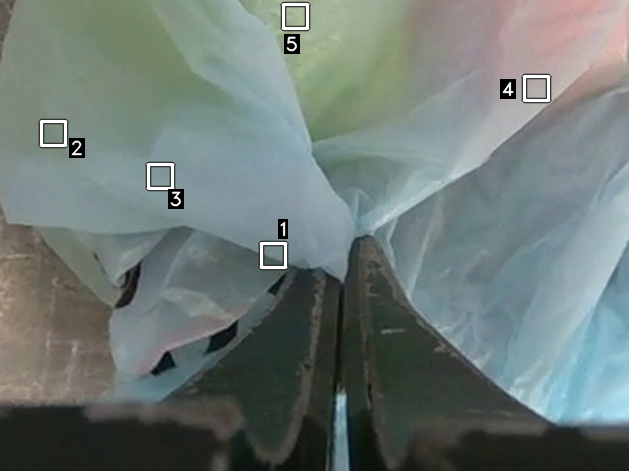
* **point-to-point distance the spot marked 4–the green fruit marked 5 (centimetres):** 4.6
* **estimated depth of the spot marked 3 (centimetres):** 13.1
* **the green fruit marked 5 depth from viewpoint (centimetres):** 14.1
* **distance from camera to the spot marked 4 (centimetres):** 15.0
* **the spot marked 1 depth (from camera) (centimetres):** 12.9
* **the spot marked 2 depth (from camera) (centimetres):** 14.0
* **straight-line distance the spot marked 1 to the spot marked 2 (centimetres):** 4.3
